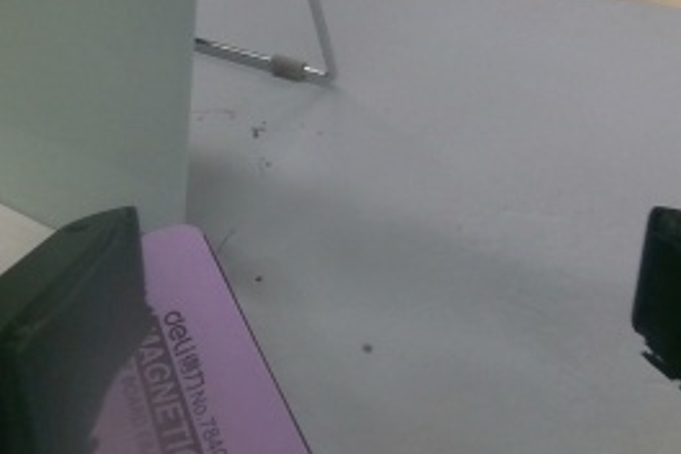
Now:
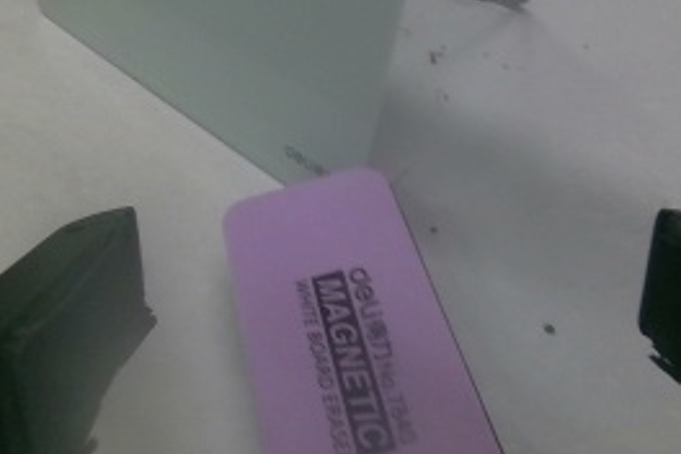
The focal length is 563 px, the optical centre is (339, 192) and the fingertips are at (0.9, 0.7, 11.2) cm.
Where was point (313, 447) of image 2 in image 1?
out of view
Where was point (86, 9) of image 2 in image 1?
out of view
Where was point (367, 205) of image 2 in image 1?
[182, 255]
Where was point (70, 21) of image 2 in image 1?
out of view
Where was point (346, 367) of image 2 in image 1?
[160, 403]
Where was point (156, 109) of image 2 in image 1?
out of view
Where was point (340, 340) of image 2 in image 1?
[154, 379]
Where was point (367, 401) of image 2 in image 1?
[180, 430]
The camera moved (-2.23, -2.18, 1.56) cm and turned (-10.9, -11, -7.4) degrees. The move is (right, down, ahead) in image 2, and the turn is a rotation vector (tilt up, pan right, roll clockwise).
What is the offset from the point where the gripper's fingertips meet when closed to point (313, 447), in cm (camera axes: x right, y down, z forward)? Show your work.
Match in image 1: out of view, so can't triangulate
Estimated depth ≈ 12.2 cm
Right of the camera = (x − centre x) × depth / focal length = (313 − 339) × 12.2 / 563 = -0.6 cm
Down from the camera = (y − centre y) × depth / focal length = (447 − 192) × 12.2 / 563 = 5.5 cm
Offset = (right, down, depth) − fingertips = (-0.6, 5.5, 12.2) − (0.9, 0.7, 11.2) = (-1.5, 4.8, 1.0) cm
Between the fingers? no
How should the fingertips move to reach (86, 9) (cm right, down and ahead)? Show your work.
Match in image 1: out of view, so can't triangulate
Estimated depth ≈ 25.4 cm
Right of the camera ≈ -11.5 cm
Down from the camera ≈ -8.4 cm
Offset = (right, down, depth) − fingertips = (-11.5, -8.4, 25.4) − (0.9, 0.7, 11.2) = (-12.4, -9.1, 14.2) cm
Between the fingers? no
